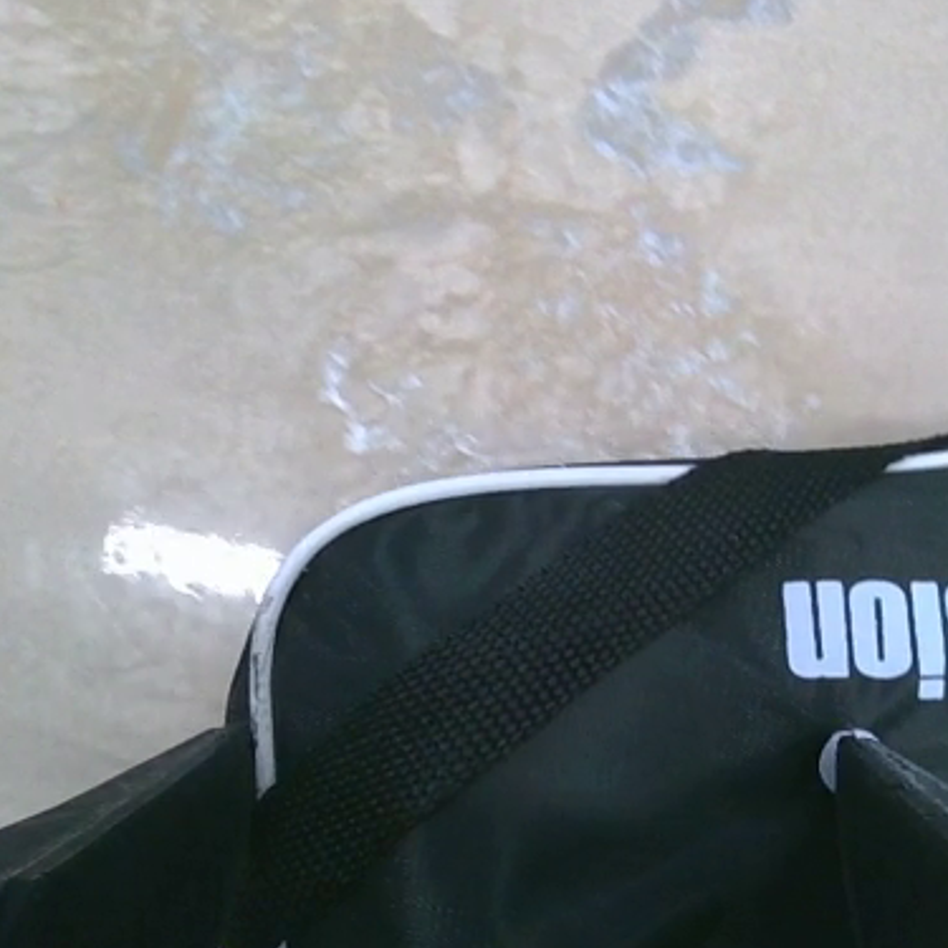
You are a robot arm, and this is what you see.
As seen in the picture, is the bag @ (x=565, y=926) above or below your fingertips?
below
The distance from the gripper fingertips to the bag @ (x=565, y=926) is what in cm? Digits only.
2.5
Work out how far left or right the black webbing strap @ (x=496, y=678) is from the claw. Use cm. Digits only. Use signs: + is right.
-0.7
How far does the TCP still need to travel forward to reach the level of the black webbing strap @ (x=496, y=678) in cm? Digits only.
1.5
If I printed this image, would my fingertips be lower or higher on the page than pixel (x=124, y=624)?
lower
